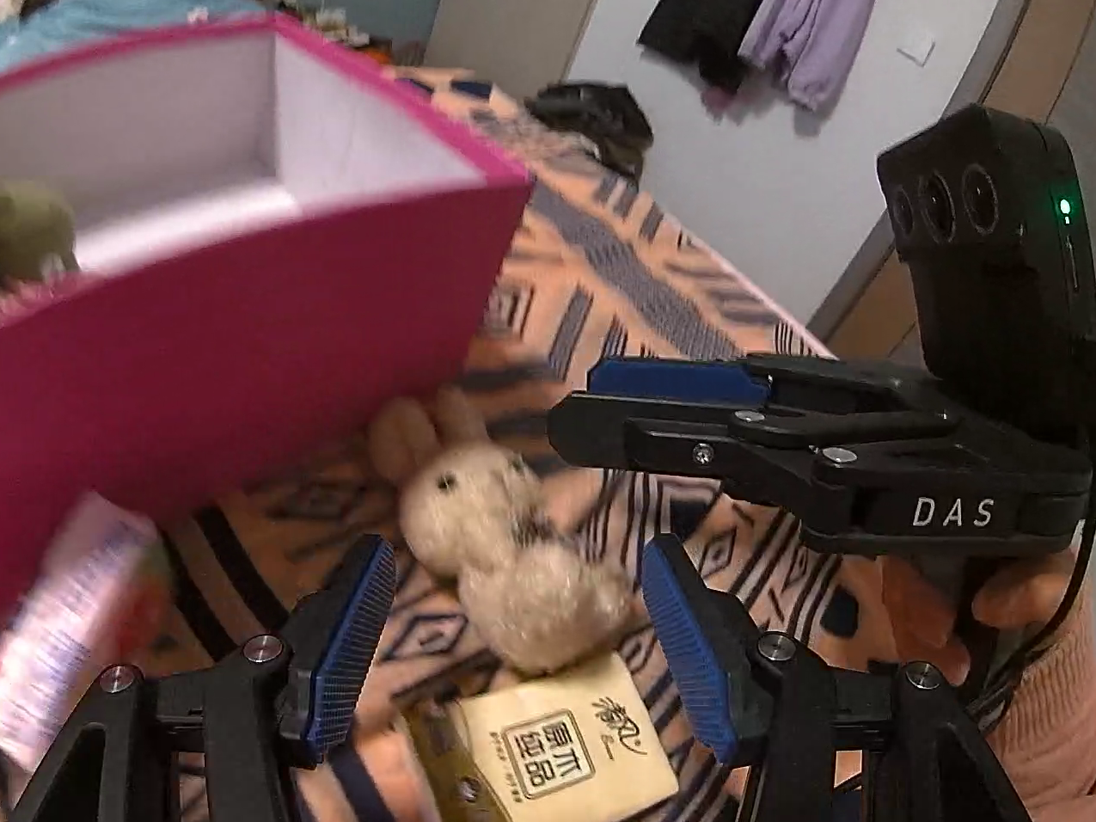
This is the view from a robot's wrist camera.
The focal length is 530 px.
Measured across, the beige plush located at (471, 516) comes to 0.043 m.
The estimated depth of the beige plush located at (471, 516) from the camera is 0.146 m.
